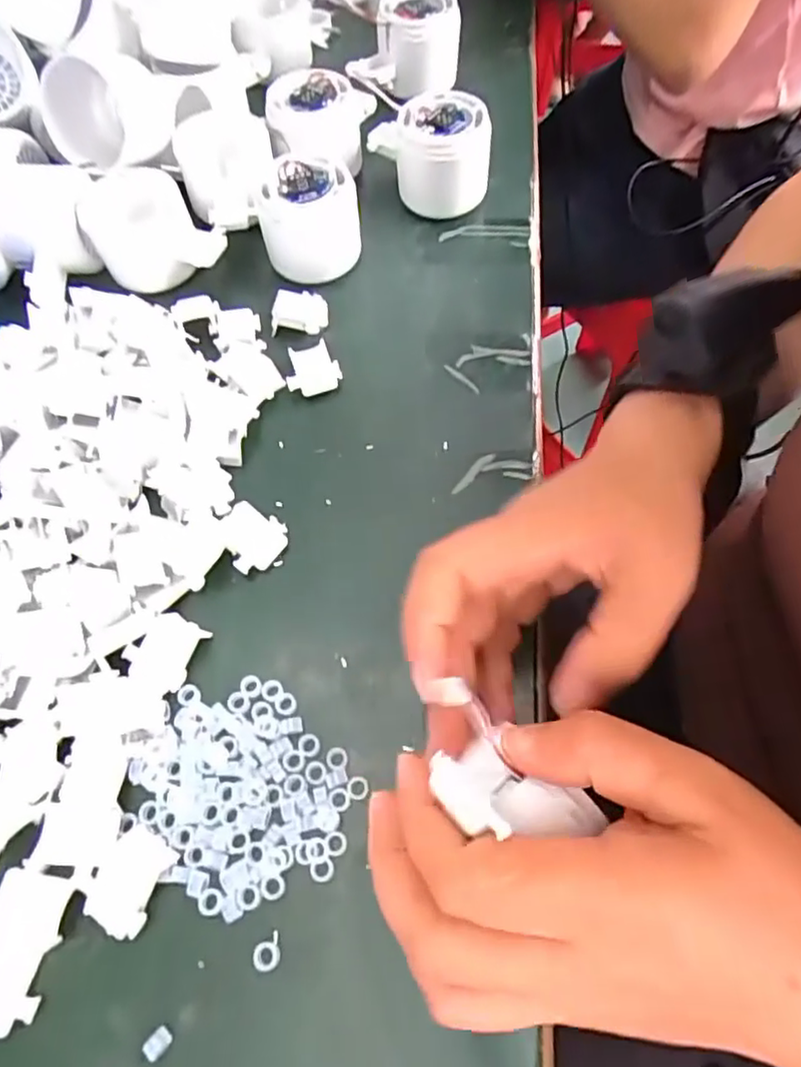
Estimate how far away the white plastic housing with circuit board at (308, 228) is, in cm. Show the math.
Endpoints: (308, 156), (308, 286)
Physical size ≈ 7.9 cm
Size in pixels = 286 - 156 = 130 px
Focal length ≈ 630 px
Depth = focal length * physical size / size in pixels = 630 * 7.9 / 130 = 38.3 cm
